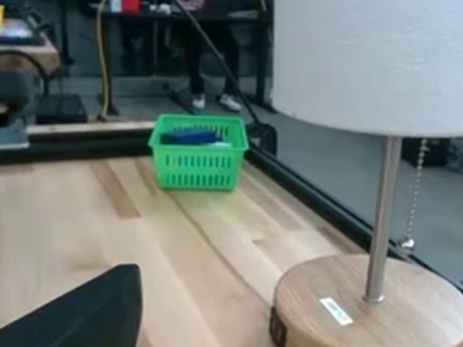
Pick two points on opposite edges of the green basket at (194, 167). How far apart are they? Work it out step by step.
Physical size ~ 10.3 cm
Edges: (151, 150), (241, 155)
Apparent size = sqrt((241 - 151)**2 + (155 - 150)**2) = 90 px
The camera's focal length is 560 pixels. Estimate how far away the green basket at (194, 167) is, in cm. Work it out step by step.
Depth = focal length * physical size / apparent size = 560 * 10.3 / 90 = 64.1 cm
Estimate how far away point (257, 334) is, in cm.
40.2
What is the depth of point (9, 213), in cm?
56.2
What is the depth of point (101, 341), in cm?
8.6
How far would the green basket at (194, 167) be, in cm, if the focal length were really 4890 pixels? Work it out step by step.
Depth = focal length * physical size / apparent size = 4890 * 10.3 / 90 = 559.6 cm
